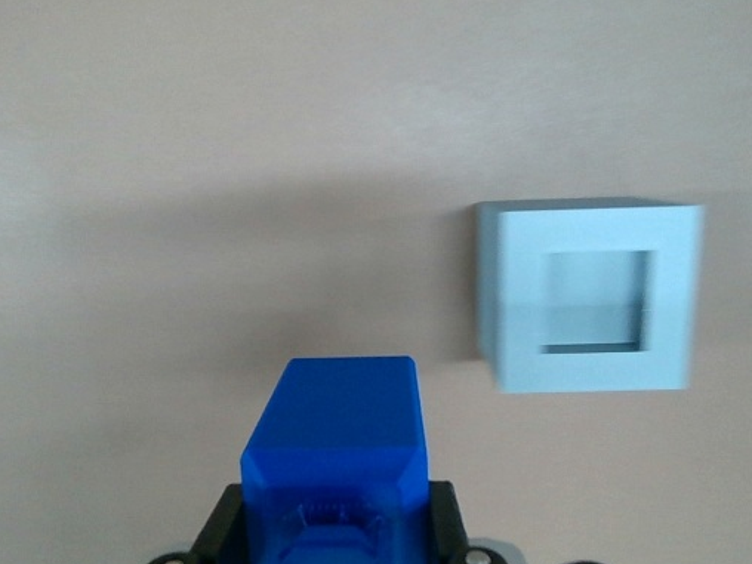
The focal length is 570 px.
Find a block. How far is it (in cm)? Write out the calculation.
Location: (335, 462)
Edge pixels: (243, 493), (428, 488)
Apparent span = sqrt((428 - 243)^2 + (493 - 488)^2) = 185 px
Real span ≈ 4.5 cm
Distance = focal length * real span / apparent span = 570 * 4.5 / 185 = 13.9 cm
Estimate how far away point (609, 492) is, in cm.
38.3
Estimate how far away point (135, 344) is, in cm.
37.1
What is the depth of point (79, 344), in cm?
37.2
